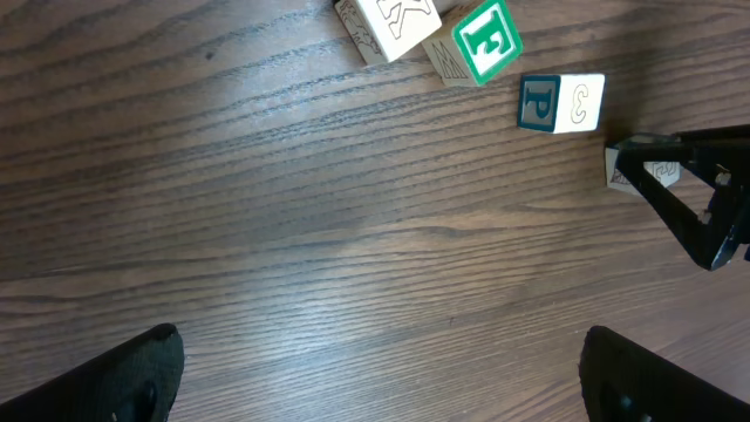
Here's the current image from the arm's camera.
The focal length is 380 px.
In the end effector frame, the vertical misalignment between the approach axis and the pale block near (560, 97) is 4 centimetres up.
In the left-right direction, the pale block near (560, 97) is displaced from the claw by 10 centimetres right.
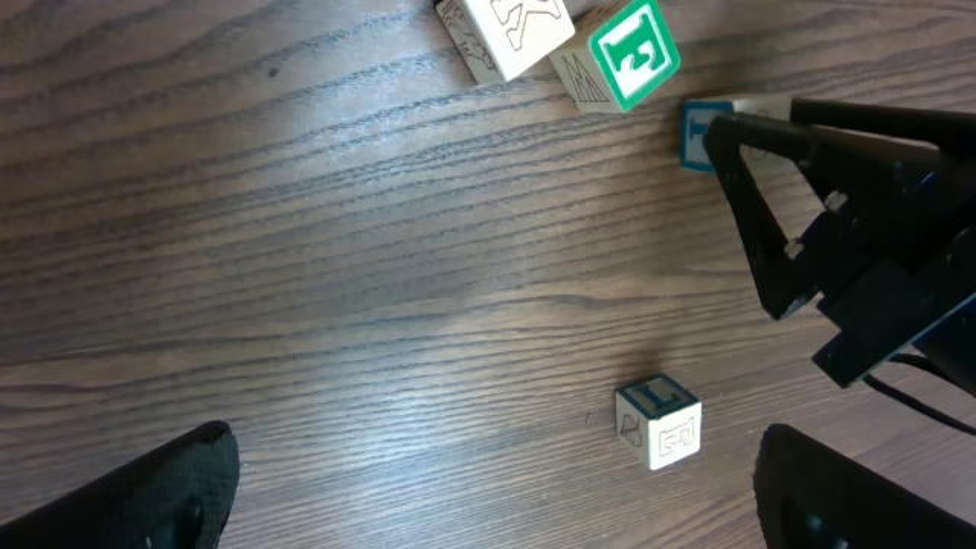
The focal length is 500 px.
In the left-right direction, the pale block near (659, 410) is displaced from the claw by 8 centimetres right.
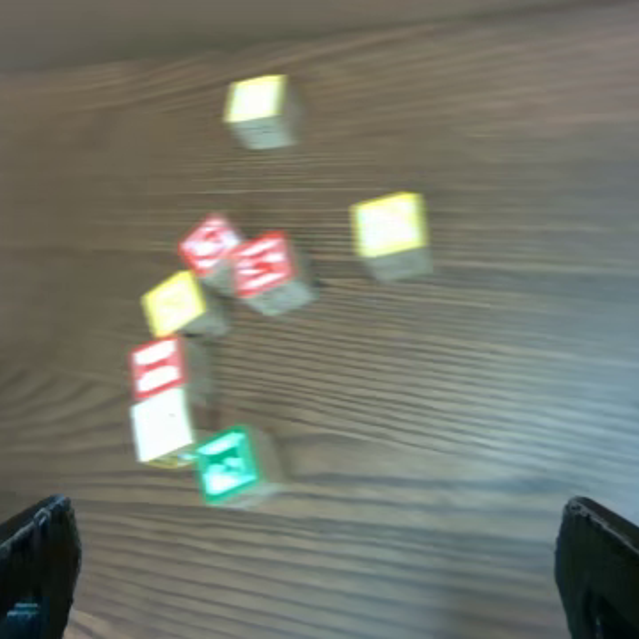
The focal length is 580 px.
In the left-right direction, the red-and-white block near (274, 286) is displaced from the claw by 2 centimetres left.
